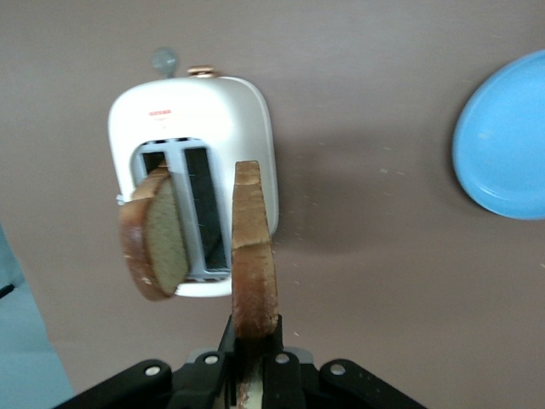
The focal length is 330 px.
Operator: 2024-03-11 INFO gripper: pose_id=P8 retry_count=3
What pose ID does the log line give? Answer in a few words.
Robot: P8
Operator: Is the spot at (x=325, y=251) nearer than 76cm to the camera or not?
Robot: Yes.
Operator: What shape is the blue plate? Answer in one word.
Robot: Round
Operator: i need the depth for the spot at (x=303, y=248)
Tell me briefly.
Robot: I'd estimate 49.4cm.
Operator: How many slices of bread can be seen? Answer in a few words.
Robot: Two slices
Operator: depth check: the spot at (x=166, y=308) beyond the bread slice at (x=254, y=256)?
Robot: Yes.
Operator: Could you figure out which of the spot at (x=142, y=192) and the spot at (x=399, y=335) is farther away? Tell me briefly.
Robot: The spot at (x=399, y=335), by depth.
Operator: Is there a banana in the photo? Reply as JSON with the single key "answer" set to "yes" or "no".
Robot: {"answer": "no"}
